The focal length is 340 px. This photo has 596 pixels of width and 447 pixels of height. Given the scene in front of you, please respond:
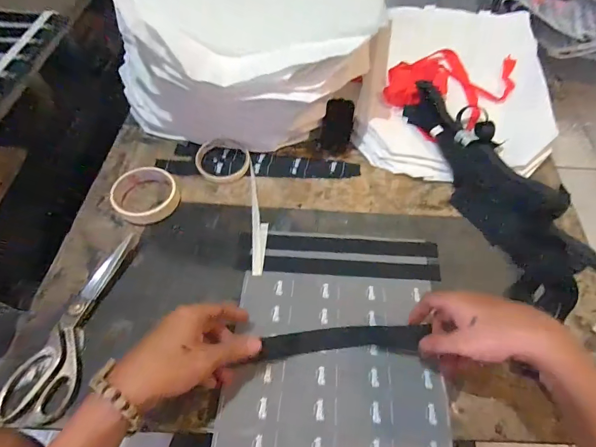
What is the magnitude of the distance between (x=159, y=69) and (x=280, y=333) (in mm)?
401

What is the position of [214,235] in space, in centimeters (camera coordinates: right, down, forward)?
(-12.1, 1.8, 52.6)

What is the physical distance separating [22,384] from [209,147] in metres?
0.394

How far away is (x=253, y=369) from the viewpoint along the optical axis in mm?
408

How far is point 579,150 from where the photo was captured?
109.9cm

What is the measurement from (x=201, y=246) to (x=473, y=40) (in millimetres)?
734

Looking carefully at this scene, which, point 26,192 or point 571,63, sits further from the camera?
point 571,63

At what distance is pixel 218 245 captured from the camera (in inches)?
20.39

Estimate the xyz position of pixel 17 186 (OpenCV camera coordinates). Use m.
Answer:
(-0.416, -0.055, 0.569)

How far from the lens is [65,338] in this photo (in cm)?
43.6

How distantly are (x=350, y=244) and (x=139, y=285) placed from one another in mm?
294

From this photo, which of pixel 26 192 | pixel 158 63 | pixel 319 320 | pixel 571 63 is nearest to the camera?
pixel 319 320

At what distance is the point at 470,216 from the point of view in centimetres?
52.9

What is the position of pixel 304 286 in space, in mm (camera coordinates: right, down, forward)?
(11, 87, 473)

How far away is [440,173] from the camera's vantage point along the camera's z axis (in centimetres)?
55.8

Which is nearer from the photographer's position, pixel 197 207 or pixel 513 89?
pixel 197 207

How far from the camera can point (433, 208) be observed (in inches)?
21.15

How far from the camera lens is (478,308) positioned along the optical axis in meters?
0.320

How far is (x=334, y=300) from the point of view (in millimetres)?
458

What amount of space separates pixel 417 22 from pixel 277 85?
520 mm

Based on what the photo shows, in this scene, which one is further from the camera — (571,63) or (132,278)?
(571,63)

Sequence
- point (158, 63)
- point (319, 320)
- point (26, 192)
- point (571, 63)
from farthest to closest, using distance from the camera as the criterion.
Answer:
1. point (571, 63)
2. point (26, 192)
3. point (158, 63)
4. point (319, 320)

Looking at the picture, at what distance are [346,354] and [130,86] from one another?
568 mm
